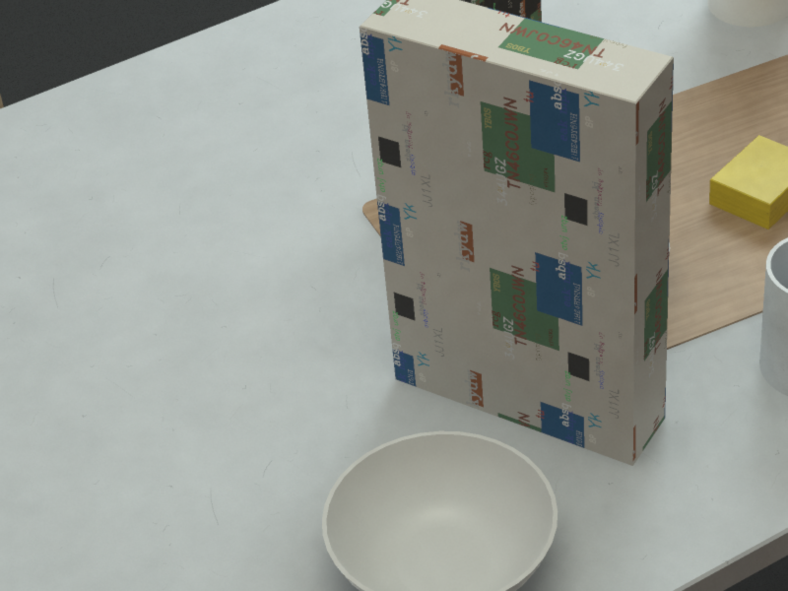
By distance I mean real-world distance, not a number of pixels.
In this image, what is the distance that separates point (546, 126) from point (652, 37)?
56.9 cm

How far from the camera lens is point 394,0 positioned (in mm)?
1259

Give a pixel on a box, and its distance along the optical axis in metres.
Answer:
[754,183], 1.540 metres

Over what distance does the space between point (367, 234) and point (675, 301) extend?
25.4 cm

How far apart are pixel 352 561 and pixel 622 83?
1.182ft

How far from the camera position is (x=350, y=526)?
1.307m

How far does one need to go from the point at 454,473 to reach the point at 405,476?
0.110 feet

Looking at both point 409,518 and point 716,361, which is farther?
point 716,361

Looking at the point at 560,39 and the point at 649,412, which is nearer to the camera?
the point at 560,39

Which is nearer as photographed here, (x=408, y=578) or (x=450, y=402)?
(x=408, y=578)

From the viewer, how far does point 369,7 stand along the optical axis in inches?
71.55

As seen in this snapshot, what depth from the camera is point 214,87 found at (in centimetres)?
174.1

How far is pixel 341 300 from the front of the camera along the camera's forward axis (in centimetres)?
151.6

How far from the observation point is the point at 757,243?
1527 millimetres

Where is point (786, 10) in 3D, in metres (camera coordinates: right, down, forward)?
(0.348, -0.253, 1.751)

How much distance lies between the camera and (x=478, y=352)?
1.377 m

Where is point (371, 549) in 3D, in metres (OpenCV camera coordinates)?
(-0.015, 0.169, 1.312)

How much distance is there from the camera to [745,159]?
1.564m
